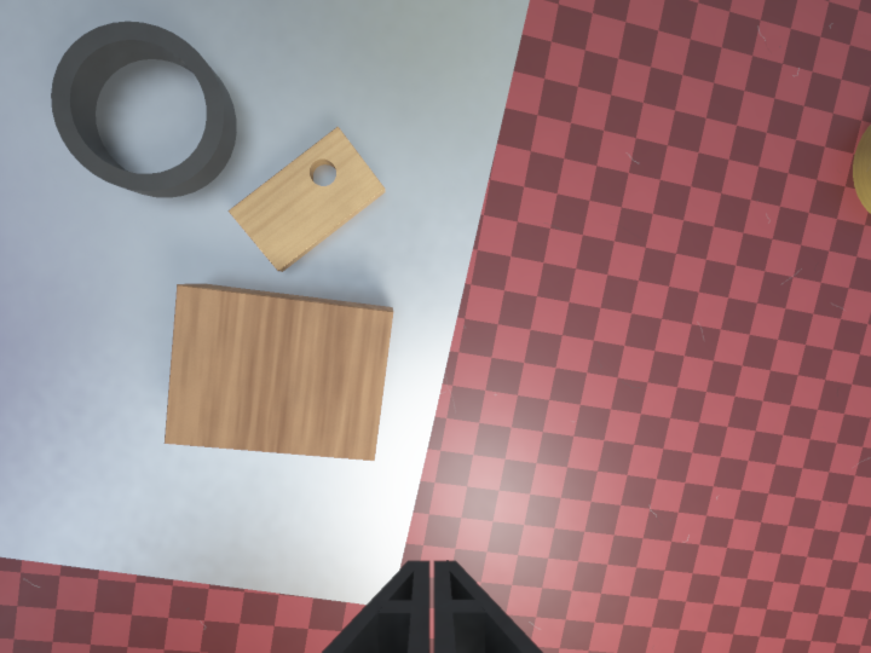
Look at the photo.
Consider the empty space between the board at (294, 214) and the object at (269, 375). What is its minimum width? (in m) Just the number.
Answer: 0.015
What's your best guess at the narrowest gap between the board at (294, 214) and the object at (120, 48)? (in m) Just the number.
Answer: 0.025
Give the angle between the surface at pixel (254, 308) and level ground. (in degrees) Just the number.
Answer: 0
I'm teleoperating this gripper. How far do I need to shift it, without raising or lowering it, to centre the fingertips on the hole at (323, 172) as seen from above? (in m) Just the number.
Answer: 0.135
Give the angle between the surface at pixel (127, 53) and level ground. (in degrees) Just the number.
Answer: 90
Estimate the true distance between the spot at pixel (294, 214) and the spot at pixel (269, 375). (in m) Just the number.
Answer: 0.104
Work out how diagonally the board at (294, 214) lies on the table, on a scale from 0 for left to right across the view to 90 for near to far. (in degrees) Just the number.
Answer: 38
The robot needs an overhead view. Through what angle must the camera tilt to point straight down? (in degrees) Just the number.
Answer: 9
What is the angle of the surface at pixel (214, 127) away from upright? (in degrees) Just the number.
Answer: 90
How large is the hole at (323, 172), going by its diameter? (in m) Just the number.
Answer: 0.017
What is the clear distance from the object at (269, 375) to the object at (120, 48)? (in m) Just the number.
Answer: 0.058
